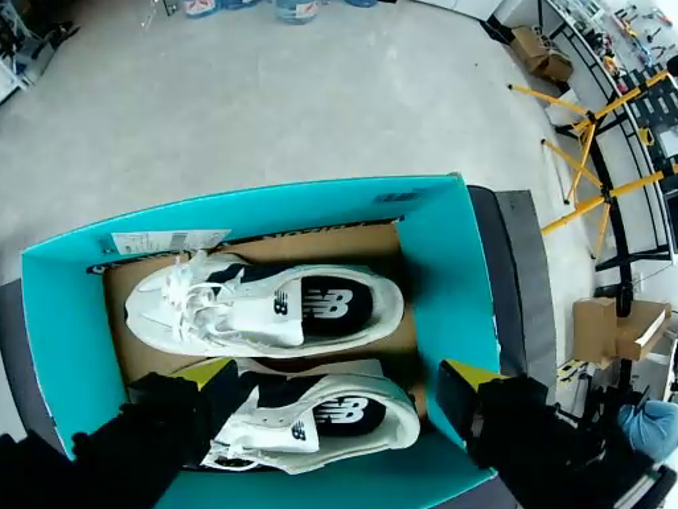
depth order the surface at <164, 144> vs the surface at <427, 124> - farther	surface at <427, 124>
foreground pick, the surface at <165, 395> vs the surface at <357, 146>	surface at <165, 395>
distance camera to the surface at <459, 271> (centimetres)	22.2
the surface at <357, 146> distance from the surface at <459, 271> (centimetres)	112.9
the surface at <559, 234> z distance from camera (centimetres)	138.3
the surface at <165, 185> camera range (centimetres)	104.9
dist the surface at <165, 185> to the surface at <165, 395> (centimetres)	127.7
